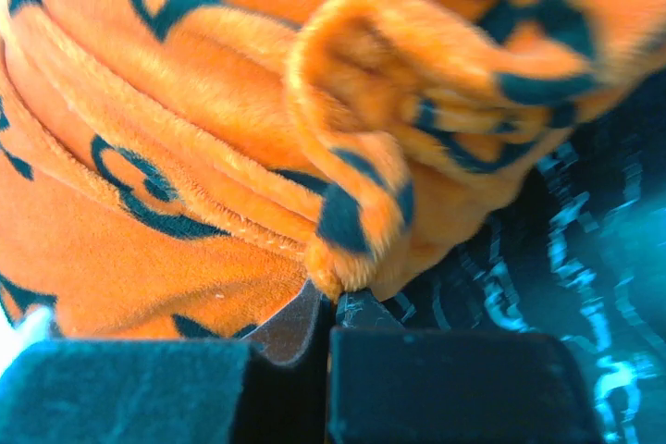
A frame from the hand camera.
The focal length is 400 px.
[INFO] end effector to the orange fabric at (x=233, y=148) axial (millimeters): 31
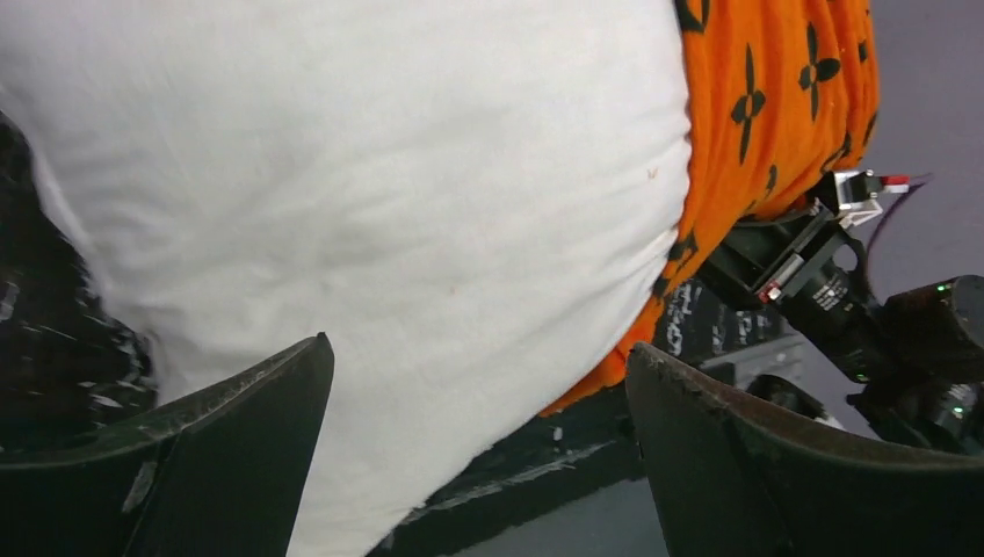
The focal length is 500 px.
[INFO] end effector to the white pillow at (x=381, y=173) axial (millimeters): 83
